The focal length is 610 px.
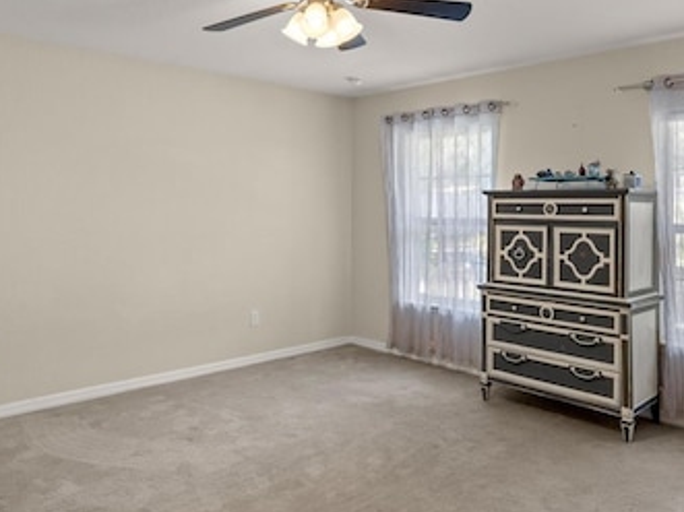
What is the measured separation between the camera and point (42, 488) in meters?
3.00

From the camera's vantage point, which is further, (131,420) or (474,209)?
(474,209)

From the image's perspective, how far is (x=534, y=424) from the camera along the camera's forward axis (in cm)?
387

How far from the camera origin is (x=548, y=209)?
396 cm

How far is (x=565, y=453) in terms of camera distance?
3435mm

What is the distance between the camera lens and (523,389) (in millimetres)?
4144

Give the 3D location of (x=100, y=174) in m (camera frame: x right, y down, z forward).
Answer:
(-1.70, -0.59, 4.27)

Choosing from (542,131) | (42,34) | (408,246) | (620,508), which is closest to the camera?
(620,508)

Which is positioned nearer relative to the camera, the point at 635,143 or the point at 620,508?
the point at 620,508

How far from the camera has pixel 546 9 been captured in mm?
3200

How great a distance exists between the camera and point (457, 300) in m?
5.03

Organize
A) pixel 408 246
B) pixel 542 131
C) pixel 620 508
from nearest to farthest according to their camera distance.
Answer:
pixel 620 508, pixel 542 131, pixel 408 246

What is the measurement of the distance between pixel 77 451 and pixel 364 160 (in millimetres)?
3481

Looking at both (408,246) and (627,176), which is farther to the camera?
(408,246)

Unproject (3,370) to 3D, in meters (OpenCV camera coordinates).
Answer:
(-2.15, 0.71, 3.94)

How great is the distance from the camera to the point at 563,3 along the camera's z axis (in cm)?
309

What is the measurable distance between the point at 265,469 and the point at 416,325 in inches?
95.1

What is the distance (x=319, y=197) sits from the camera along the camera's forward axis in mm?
5660

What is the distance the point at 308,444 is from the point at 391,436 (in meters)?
0.49

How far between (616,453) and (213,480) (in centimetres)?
216

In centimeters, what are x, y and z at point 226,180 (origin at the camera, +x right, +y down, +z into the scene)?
(-95, -63, 498)

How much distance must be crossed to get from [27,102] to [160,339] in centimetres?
191

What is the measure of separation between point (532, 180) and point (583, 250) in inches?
31.4
